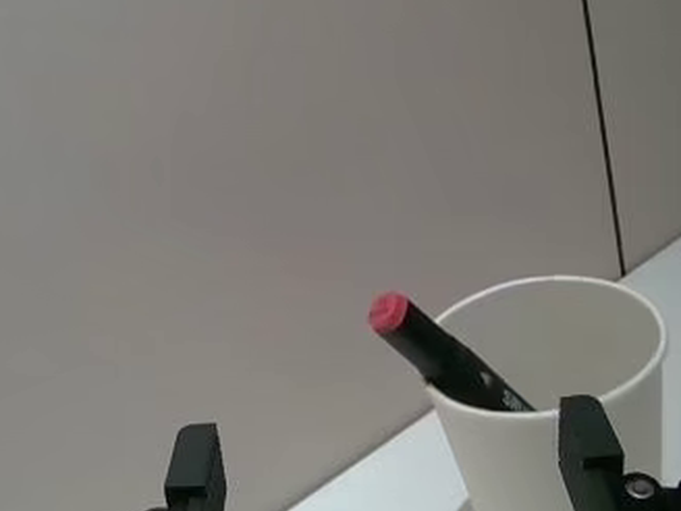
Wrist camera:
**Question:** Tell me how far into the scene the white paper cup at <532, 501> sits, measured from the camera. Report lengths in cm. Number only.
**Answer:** 27.5

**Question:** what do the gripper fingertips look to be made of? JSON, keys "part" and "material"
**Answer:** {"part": "gripper fingertips", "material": "black plastic or rubber, by the look of it"}

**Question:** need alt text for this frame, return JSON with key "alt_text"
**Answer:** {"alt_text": "Wrist camera view of a black marker with a red end leaning in a white cup, with two dark gripper fingers at the bottom edge"}

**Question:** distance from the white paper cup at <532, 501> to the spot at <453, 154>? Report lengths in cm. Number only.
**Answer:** 20.9

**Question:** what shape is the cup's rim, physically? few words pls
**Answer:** round, a circular ring

